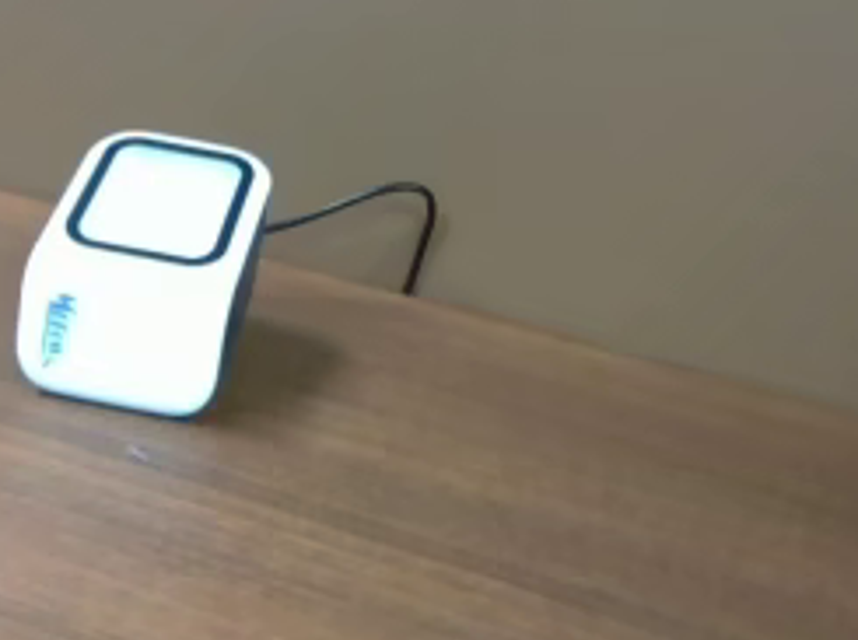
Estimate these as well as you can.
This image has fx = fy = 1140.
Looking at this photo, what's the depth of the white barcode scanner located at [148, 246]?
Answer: ~496 mm
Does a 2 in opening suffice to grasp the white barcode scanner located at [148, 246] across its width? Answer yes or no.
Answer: no
